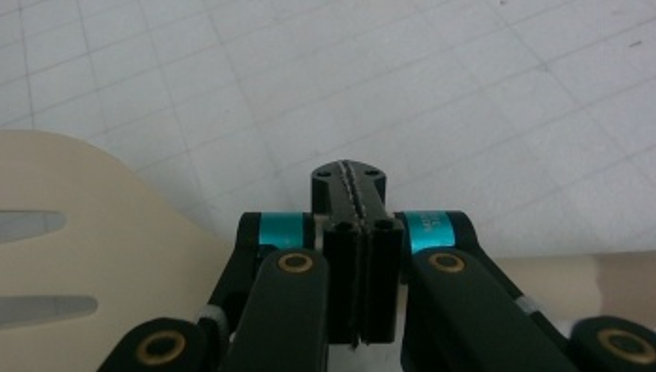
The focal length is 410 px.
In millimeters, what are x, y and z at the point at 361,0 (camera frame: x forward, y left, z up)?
(153, -13, 69)

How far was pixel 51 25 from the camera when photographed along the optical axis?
154 millimetres

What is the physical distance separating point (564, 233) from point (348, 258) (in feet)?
0.233

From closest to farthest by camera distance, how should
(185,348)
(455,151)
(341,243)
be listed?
(185,348), (341,243), (455,151)

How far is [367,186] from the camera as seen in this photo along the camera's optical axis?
0.088 m

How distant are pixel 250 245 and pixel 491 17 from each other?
0.123 metres

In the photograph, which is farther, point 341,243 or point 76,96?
point 76,96

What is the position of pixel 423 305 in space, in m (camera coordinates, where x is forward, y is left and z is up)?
(0.063, -0.015, -0.018)

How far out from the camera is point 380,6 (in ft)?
0.498

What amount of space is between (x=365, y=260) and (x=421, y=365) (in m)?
0.020

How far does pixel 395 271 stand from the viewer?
75mm

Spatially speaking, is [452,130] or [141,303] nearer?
[141,303]

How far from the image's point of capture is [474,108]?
131mm

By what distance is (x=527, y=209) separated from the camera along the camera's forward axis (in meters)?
0.116

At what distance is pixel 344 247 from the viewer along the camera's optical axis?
0.074m

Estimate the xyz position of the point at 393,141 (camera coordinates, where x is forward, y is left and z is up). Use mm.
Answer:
(127, -20, 14)

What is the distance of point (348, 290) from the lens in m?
0.076

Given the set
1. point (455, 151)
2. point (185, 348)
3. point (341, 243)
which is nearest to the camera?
point (185, 348)

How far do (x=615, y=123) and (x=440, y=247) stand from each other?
3.48 inches

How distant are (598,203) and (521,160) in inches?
0.89

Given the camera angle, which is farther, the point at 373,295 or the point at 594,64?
the point at 594,64

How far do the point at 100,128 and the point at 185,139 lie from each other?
0.031m

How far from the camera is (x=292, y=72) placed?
140mm
